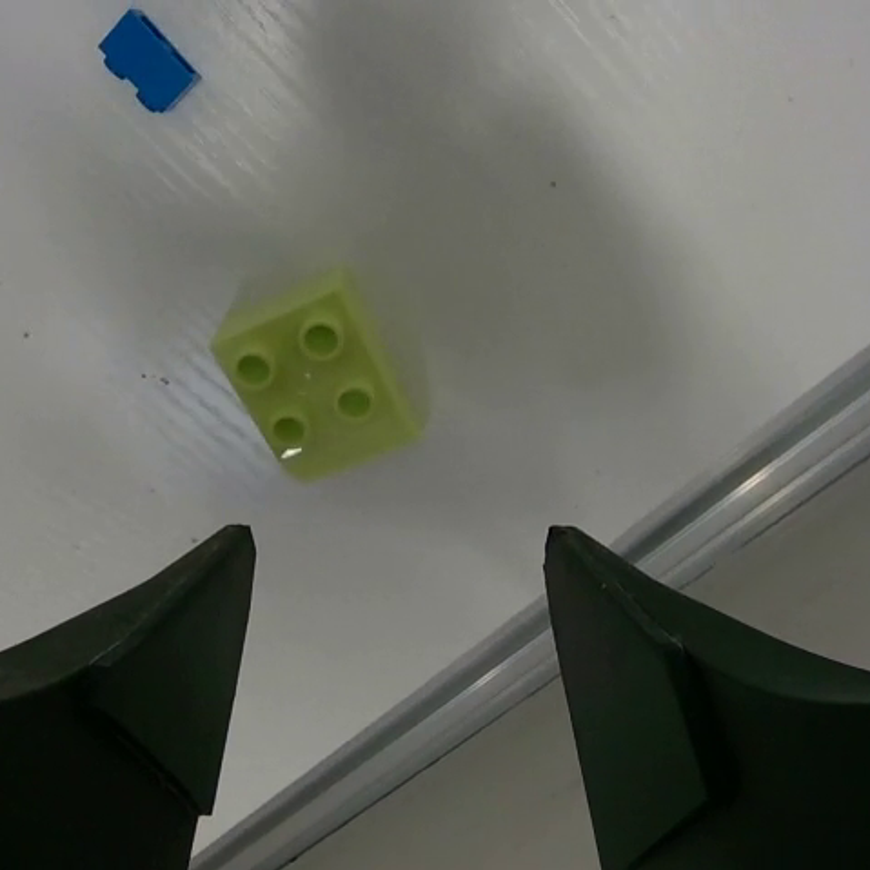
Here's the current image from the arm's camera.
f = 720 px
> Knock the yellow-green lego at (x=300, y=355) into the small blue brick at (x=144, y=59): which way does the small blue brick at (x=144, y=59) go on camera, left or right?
Left.
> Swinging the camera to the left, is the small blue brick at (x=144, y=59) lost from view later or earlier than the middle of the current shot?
Later.
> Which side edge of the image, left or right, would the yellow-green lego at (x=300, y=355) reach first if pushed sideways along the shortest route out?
Left.
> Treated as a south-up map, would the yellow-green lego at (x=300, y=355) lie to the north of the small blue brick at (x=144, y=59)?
Yes.
